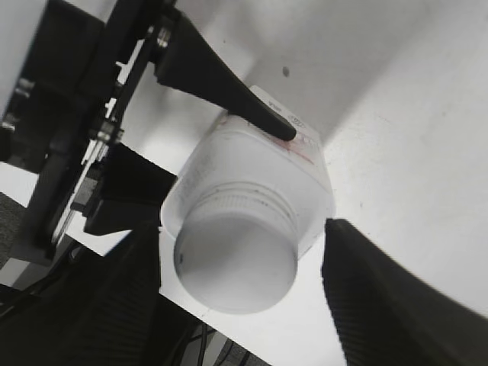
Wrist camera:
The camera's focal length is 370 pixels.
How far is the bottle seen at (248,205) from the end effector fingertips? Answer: 18mm.
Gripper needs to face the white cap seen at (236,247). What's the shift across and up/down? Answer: 2mm left / 7mm up.
